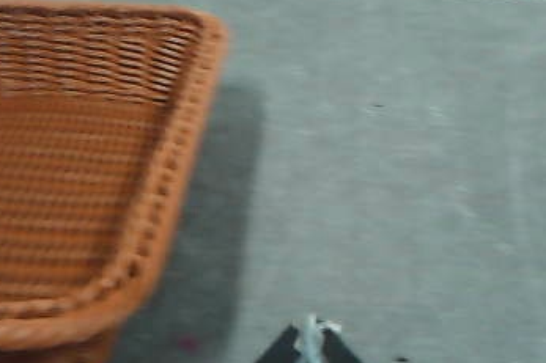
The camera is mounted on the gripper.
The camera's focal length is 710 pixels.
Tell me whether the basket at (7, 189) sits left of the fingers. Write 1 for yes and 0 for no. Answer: 1
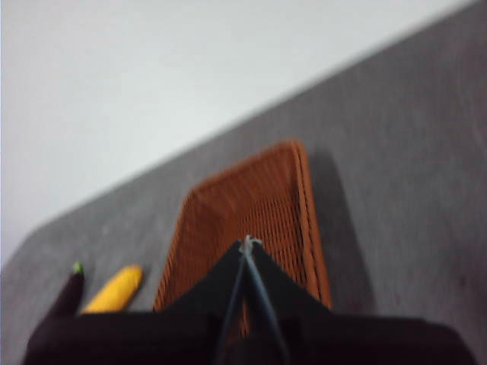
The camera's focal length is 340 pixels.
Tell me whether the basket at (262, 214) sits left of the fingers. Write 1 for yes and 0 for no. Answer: 0
